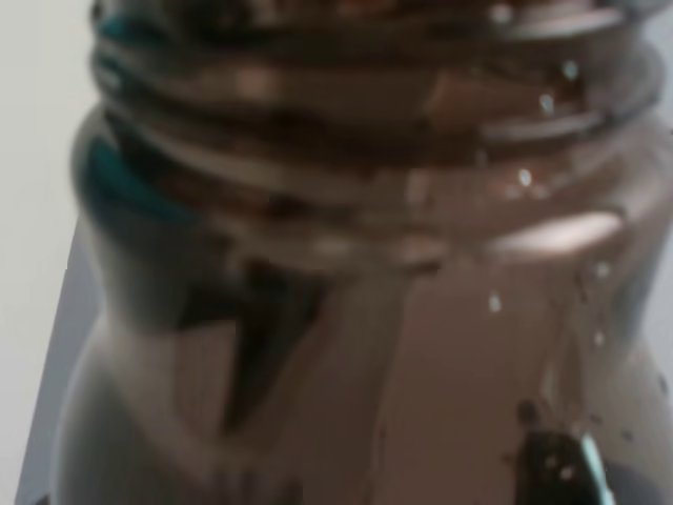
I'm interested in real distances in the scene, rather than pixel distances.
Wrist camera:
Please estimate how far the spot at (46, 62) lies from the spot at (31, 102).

Around 17 mm.

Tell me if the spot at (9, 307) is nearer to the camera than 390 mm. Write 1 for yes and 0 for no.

1

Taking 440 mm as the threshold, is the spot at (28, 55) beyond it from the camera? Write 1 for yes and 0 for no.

0

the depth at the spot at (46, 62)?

Around 253 mm.

